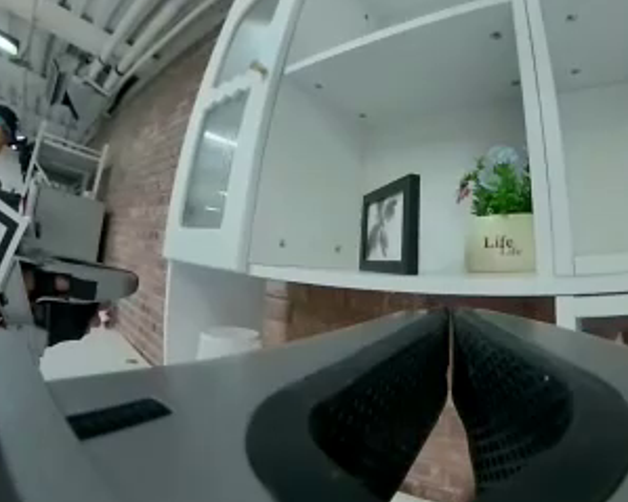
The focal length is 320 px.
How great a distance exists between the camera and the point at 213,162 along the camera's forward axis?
597 millimetres

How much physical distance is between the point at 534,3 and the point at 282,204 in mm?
452

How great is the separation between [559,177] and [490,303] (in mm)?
362

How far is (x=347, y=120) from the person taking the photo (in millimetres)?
618

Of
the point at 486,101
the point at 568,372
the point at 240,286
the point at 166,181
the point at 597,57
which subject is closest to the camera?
the point at 568,372

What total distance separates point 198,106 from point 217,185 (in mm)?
244

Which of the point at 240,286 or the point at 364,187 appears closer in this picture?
the point at 364,187

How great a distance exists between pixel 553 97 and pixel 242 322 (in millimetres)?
782

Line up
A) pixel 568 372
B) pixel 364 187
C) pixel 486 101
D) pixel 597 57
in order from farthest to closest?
pixel 364 187 → pixel 486 101 → pixel 597 57 → pixel 568 372

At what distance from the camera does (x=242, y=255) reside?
0.485 metres

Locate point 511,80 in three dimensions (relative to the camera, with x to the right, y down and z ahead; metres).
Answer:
(0.288, -0.256, 0.370)

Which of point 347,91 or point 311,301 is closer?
point 347,91

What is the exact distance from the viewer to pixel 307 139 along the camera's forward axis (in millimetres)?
553

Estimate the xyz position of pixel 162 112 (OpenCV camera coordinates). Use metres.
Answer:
(-1.006, -0.792, 1.987)

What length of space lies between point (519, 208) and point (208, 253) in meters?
0.469

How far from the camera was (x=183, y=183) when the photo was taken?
2.176 ft

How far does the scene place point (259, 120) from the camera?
488 mm

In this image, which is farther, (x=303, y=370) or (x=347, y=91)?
(x=347, y=91)

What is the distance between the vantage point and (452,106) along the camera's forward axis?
1.605ft

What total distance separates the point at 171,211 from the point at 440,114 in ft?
1.881

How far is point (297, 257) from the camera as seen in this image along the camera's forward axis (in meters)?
0.554

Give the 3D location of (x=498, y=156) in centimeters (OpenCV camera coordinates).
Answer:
(22.3, -11.1, 33.5)

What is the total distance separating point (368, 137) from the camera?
651 millimetres
